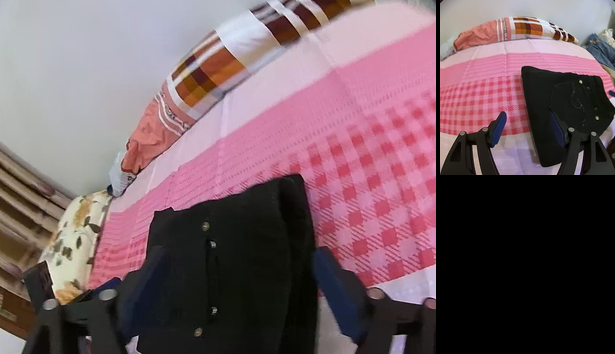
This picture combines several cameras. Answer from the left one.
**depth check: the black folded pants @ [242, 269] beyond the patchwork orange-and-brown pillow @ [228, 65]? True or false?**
False

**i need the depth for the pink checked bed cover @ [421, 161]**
Approx. 0.129m

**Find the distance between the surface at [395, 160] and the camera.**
Approx. 0.151m

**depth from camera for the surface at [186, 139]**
Approx. 0.563m

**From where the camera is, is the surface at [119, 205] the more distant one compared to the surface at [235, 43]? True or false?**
True

